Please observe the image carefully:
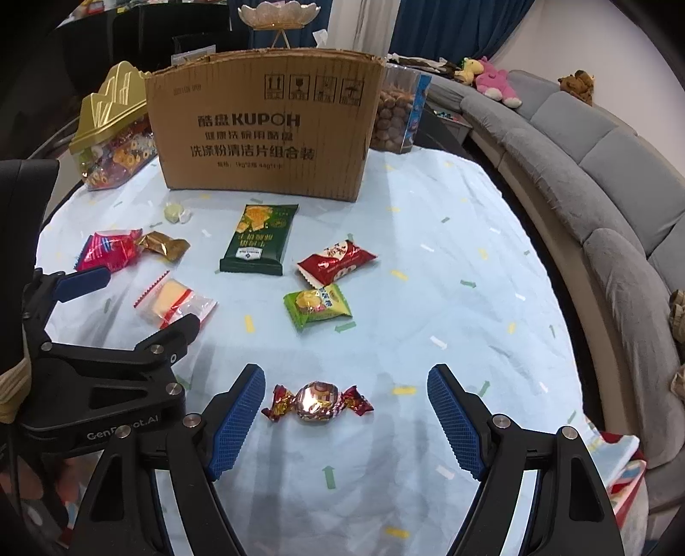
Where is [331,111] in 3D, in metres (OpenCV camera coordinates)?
(-0.012, -0.151, 0.180)

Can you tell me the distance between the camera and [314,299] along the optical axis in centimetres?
17.3

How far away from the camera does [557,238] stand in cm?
68.7

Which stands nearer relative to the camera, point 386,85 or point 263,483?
point 263,483

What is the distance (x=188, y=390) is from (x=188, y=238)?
0.466 feet

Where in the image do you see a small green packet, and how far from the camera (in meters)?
(319,306), 0.171 meters

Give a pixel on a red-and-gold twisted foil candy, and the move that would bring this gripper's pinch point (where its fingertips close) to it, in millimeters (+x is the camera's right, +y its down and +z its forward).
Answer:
(317, 402), offset (-17, 22, 5)

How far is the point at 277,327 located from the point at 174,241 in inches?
5.03

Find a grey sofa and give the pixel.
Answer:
(600, 170)

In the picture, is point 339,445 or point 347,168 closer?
point 339,445

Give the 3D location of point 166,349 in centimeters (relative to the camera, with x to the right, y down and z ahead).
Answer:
(-8.9, 2.7, 10.7)

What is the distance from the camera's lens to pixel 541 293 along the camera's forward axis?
0.743 ft

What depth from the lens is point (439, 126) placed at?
20.79 inches

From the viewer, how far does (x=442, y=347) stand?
180 millimetres

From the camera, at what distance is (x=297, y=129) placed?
19.5 cm

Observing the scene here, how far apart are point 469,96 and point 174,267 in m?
1.96

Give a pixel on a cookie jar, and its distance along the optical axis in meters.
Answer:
(394,115), 0.308 meters

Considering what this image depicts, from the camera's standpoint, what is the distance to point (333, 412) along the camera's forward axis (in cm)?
13.4

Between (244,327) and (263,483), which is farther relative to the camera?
(244,327)

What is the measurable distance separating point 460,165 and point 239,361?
403mm

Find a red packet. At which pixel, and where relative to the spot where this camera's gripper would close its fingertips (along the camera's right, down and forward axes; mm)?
[338, 261], offset (-7, -61, 62)

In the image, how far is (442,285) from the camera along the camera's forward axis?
0.21 metres
